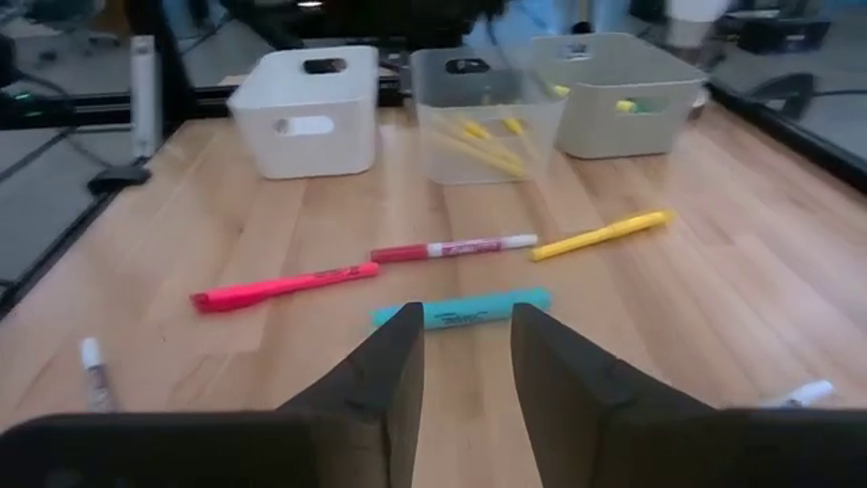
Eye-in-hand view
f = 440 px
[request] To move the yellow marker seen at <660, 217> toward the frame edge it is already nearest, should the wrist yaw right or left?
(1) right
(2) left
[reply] 2
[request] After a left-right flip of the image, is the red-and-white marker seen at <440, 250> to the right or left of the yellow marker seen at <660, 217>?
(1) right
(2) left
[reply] 1
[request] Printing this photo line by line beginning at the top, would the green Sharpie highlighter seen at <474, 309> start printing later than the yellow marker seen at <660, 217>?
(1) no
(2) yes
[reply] 2
